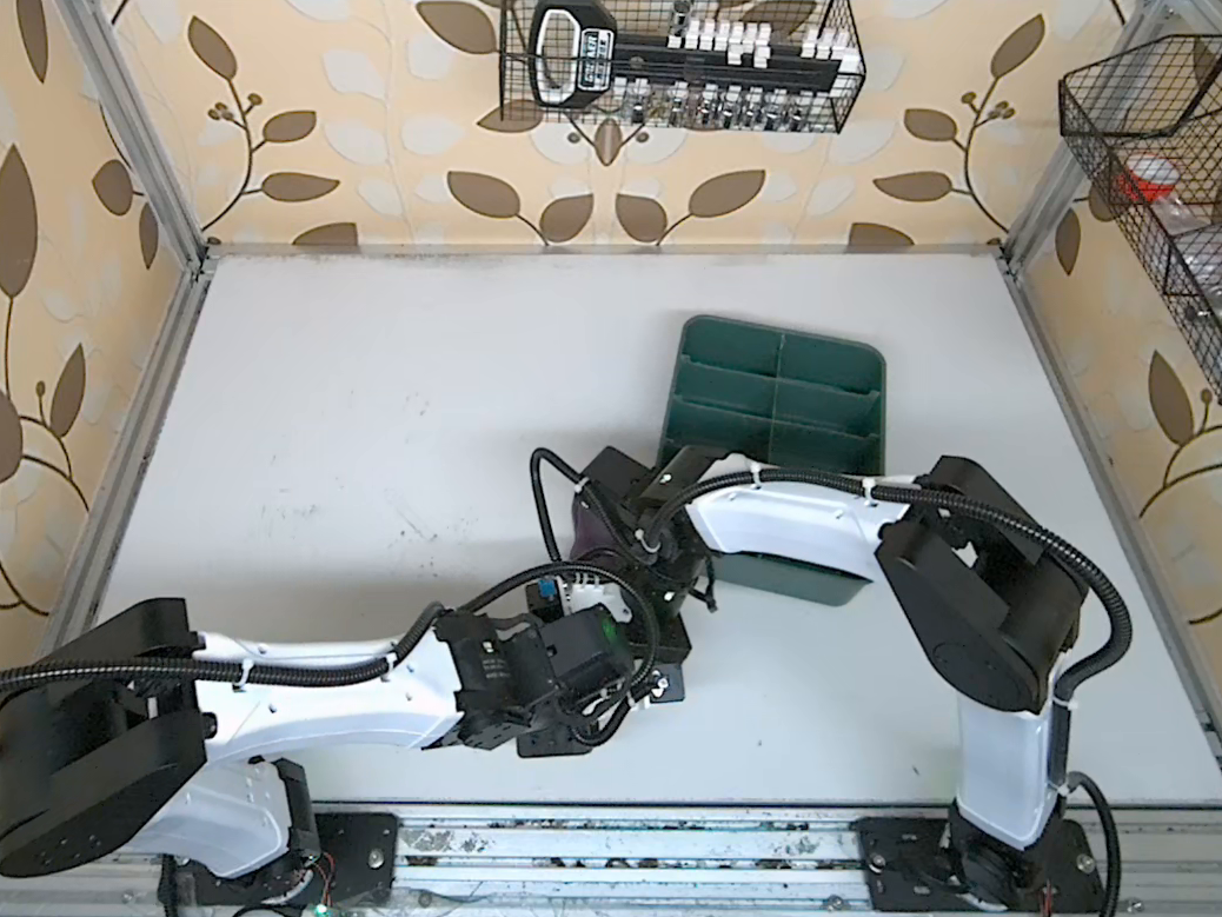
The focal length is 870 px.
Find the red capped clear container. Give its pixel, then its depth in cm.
(1146, 177), 82.1 cm
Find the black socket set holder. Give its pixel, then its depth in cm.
(708, 73), 84.6 cm
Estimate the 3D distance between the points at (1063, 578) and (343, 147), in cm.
93.0
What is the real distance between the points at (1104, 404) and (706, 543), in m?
0.71
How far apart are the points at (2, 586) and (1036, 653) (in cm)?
90.7
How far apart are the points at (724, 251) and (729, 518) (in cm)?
66.6
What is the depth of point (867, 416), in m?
1.00
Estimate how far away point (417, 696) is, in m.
0.54
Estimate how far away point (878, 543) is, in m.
0.52
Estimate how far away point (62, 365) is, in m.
0.97
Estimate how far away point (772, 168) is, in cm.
116.0
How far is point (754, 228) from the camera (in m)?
1.23
